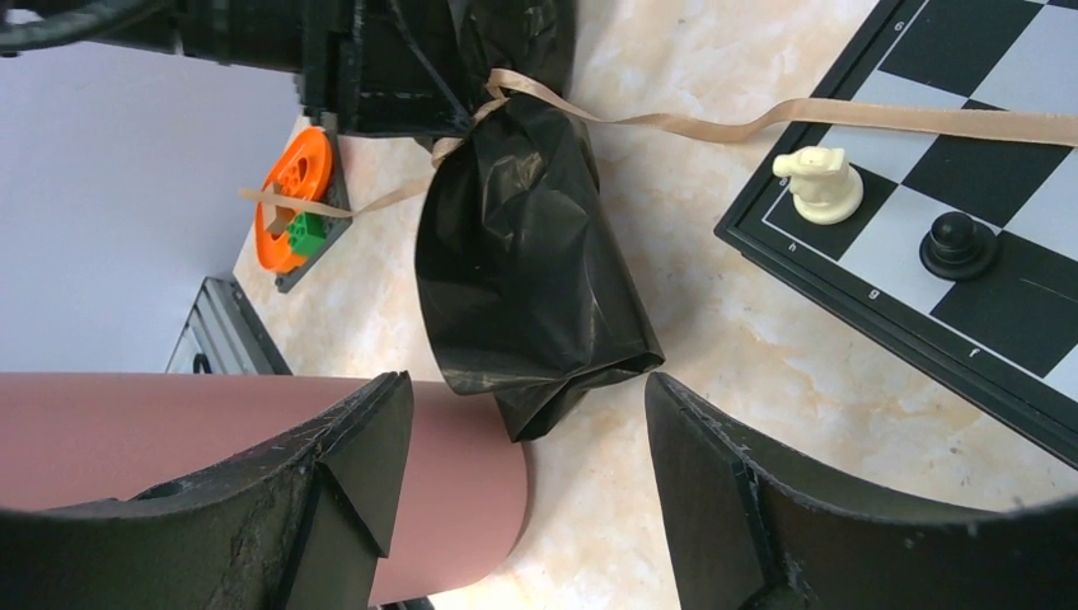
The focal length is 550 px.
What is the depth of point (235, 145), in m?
0.673
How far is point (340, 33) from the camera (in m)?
0.278
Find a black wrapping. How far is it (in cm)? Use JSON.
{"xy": [540, 333], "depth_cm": 26.3}
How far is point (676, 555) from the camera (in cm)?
11.8
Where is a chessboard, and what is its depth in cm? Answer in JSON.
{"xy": [941, 54], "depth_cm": 20.1}
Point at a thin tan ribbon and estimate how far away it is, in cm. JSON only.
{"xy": [1035, 127], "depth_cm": 17.9}
